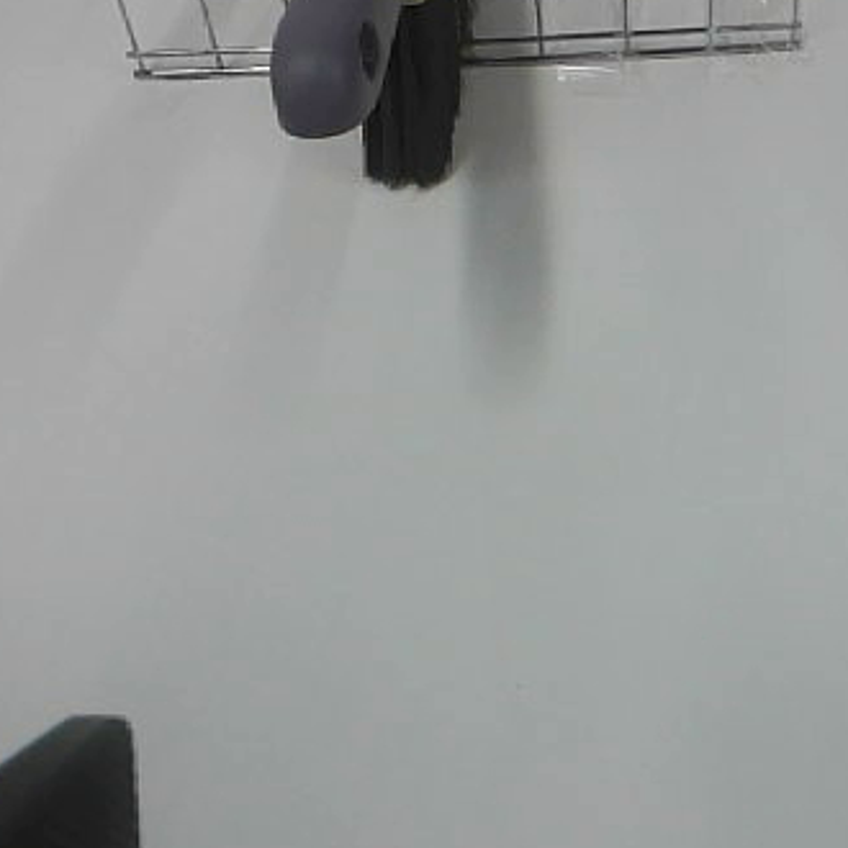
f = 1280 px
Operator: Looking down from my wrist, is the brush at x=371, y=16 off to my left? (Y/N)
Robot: Y
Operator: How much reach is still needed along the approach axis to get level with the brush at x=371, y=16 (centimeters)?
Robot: 28.6
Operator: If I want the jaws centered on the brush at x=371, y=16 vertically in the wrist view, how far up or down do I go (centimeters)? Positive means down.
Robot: -6.2
